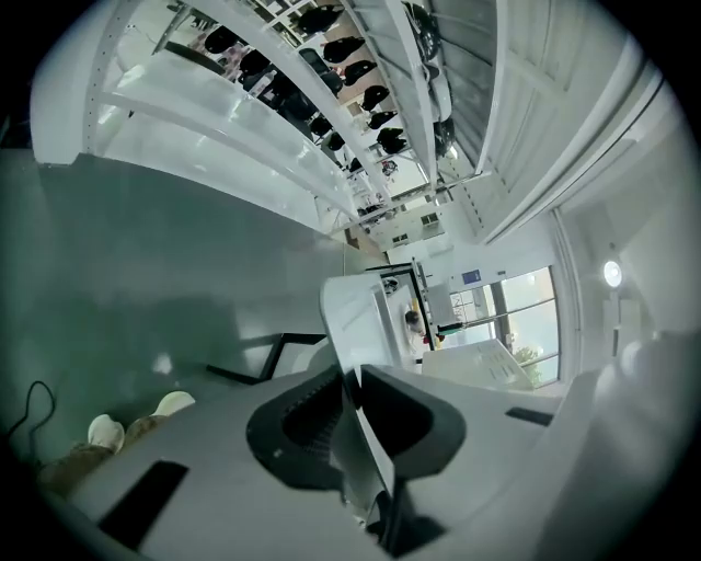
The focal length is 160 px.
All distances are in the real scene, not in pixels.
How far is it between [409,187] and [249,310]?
16.595 ft

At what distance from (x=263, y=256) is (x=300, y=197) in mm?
1070

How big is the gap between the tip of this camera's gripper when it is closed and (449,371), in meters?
0.393

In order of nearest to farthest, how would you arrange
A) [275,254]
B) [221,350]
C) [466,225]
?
[221,350] < [275,254] < [466,225]

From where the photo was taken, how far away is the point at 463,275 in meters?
3.664

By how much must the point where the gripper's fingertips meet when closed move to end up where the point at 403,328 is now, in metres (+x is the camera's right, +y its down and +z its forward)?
(0.136, 0.063, 0.307)

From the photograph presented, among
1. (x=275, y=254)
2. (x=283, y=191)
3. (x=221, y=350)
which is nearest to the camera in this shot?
(x=221, y=350)

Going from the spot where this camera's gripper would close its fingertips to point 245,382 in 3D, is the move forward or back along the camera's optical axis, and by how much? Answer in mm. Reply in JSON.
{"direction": "forward", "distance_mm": 309}

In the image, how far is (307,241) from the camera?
1.398 m

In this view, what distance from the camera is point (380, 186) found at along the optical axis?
3.902ft

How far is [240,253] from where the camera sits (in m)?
0.824

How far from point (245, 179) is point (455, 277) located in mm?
4460

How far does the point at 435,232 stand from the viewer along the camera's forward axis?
3.801 m

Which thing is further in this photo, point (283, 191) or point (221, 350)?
point (283, 191)

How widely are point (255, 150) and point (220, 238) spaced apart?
1.606 ft

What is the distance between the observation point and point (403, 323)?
429mm

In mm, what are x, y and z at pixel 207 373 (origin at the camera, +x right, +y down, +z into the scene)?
(-598, 377, 522)

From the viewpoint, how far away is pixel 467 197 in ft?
11.549

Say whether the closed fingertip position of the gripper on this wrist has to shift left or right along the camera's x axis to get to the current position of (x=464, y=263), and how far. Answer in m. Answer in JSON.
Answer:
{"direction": "right", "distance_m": 2.893}

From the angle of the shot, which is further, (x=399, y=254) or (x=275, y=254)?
(x=399, y=254)

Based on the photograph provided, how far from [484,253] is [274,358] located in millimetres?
4746

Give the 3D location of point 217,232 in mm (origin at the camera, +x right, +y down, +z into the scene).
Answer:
(-698, -272, 723)

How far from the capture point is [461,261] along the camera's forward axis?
3677mm

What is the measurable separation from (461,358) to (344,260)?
1.649m

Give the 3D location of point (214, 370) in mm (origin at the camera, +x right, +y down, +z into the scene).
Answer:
(-564, 364, 532)

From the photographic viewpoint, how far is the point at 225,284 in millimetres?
710

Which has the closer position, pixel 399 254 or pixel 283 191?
pixel 283 191
